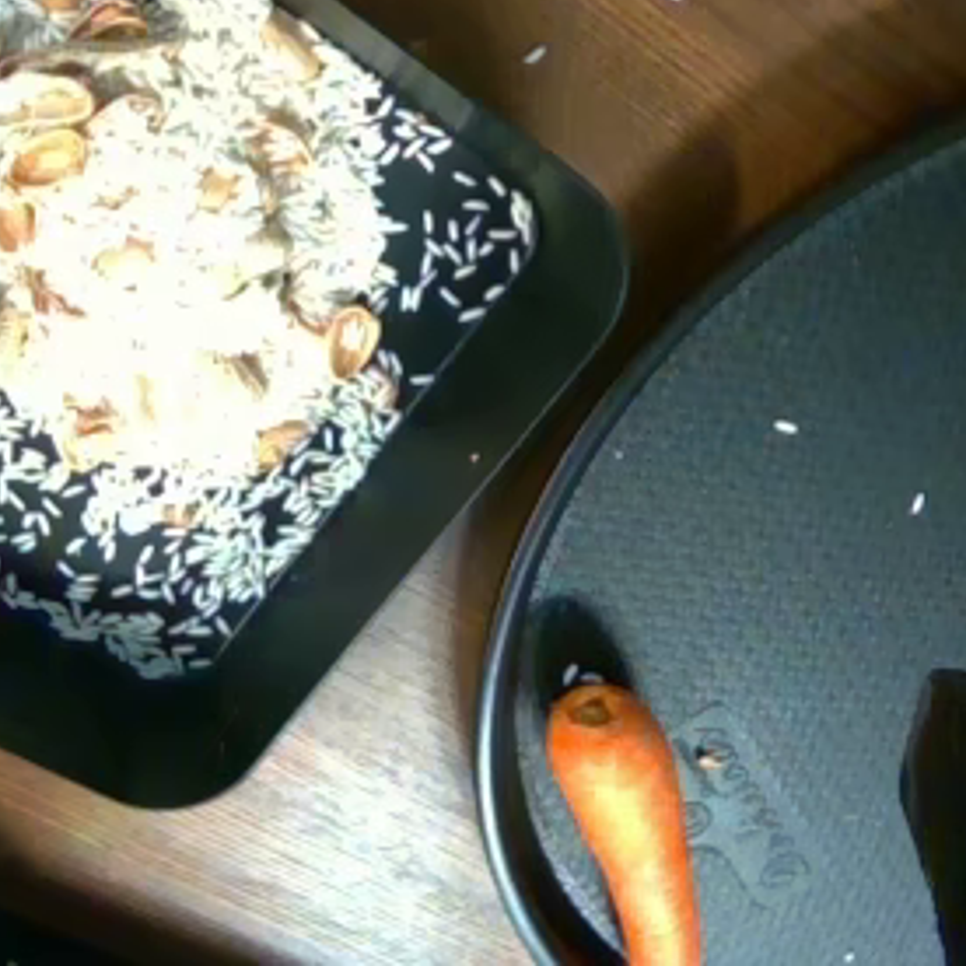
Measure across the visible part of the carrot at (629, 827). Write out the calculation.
True size ~ 2.8 cm
Edge pixels: (589, 844), (680, 808)
Size in pixels = sqrt((680 - 589)**2 + (844 - 808)**2) = 98 px
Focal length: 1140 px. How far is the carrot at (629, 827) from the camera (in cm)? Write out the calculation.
Distance from the camera = focal length * true size / size in pixels = 1140 * 2.8 / 98 = 32.6 cm
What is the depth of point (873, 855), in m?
0.37
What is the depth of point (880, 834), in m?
0.37
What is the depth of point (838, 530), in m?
0.33
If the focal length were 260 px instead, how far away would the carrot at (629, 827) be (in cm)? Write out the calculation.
Distance from the camera = focal length * true size / size in pixels = 260 * 2.8 / 98 = 7.4 cm
